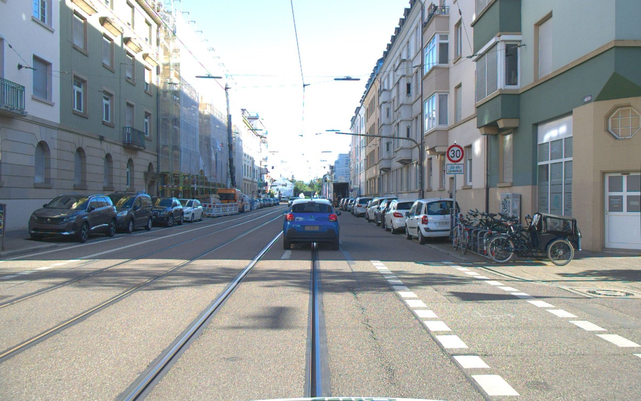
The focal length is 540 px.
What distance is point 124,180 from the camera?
3463 cm

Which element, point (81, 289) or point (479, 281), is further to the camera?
point (479, 281)

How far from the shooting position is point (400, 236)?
857 inches

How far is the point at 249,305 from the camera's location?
762cm

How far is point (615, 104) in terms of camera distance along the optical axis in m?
14.5

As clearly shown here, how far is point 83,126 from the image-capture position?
2858cm

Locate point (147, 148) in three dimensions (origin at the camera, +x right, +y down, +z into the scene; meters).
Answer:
(-12.97, -3.36, 39.30)

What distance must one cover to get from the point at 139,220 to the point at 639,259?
2096 centimetres

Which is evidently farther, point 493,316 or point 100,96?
point 100,96

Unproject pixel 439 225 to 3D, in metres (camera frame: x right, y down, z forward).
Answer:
(4.03, 0.94, 19.04)

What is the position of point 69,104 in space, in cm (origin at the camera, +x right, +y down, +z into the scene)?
(-1277, -440, 2691)

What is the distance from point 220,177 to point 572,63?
47391mm

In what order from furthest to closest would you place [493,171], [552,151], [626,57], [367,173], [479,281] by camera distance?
1. [367,173]
2. [493,171]
3. [552,151]
4. [626,57]
5. [479,281]

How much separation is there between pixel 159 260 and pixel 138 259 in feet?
2.49

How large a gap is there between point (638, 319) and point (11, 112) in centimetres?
2189

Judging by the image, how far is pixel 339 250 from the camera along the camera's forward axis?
15.5 m

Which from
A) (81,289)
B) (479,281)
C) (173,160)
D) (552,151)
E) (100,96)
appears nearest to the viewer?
(81,289)

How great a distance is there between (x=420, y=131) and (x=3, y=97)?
1054 inches

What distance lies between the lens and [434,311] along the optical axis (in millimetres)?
7193

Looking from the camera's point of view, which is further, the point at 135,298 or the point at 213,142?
the point at 213,142

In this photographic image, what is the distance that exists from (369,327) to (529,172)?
49.2 ft

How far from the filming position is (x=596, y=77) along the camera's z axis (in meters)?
14.8

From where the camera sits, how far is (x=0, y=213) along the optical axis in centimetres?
1523
